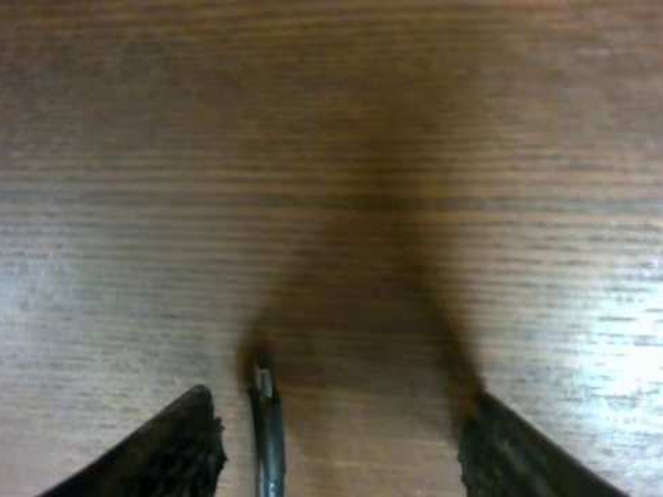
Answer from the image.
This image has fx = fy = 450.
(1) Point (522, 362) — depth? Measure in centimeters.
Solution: about 9 cm
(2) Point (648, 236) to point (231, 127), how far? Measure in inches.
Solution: about 3 in
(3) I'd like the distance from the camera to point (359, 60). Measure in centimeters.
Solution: about 8 cm
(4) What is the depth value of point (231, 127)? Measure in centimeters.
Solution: about 8 cm
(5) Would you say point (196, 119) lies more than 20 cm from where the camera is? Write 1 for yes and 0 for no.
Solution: 0
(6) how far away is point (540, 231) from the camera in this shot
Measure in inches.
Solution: about 3 in
